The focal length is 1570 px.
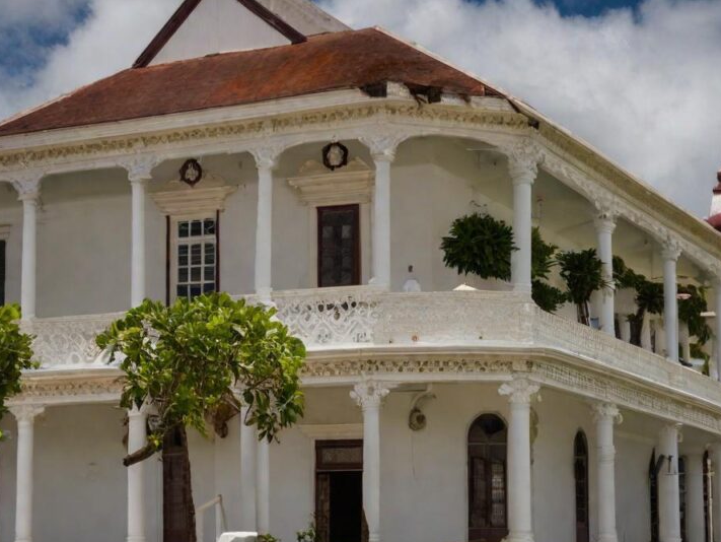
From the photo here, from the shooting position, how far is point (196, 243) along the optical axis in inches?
1047

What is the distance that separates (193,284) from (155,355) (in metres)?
6.64

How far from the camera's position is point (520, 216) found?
23944mm

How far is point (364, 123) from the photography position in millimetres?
23342

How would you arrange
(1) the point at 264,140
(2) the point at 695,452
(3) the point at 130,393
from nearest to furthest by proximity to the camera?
(3) the point at 130,393, (1) the point at 264,140, (2) the point at 695,452

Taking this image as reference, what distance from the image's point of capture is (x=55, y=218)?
90.5ft

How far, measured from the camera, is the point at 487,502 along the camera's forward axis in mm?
24880

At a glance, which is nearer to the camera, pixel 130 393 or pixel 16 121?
pixel 130 393

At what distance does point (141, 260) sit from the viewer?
24.6m

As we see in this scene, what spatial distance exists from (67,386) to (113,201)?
3.85 metres

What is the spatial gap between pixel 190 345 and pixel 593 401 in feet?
27.1

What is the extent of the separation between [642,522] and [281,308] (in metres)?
11.0

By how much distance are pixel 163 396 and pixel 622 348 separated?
944cm

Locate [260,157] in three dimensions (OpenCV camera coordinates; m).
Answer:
(-1.52, -1.71, 23.82)

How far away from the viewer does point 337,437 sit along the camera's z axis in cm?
2500

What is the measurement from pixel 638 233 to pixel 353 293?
932 centimetres

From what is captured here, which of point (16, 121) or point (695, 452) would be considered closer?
point (16, 121)

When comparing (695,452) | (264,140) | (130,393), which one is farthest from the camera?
(695,452)

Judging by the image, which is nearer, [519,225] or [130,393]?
[130,393]

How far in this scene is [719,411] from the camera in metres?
31.4

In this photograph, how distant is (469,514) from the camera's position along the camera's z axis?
24.7 metres

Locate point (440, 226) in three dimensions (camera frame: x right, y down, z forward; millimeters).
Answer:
(1299, -715, 25548)

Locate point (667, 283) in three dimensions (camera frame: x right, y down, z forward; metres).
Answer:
(5.83, 0.24, 29.93)
